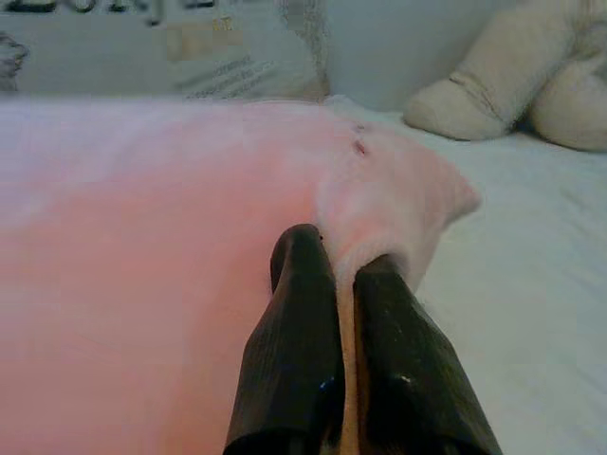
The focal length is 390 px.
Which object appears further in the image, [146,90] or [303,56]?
[303,56]

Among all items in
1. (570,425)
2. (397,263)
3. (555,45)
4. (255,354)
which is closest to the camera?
(255,354)

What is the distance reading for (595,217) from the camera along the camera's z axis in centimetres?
57.9

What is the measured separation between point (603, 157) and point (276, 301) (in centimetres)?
97.5

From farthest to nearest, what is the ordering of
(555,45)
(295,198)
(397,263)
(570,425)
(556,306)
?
1. (555,45)
2. (556,306)
3. (570,425)
4. (295,198)
5. (397,263)

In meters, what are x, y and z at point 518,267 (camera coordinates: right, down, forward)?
(0.260, 0.051, 0.462)

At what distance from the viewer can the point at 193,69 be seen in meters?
0.52

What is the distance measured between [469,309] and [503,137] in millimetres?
615

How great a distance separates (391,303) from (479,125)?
91.2cm

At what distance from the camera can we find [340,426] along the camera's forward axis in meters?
0.06

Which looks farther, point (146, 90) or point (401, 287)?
point (146, 90)

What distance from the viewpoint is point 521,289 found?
428mm

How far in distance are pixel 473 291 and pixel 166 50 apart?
459 millimetres

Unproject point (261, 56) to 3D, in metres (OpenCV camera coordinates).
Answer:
(-0.077, -0.314, 0.714)

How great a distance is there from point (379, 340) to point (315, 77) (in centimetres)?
98.9

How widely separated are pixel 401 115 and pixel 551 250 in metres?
0.61

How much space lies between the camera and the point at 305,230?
8.7cm

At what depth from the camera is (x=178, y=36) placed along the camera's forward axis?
1.609 feet

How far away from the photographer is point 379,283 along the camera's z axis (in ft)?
0.24

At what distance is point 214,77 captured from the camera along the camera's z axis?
0.57 metres

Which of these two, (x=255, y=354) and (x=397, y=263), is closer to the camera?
(x=255, y=354)

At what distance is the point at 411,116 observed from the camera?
0.92 meters

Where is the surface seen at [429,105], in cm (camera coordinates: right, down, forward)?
(29.1, -27.5, 88.1)
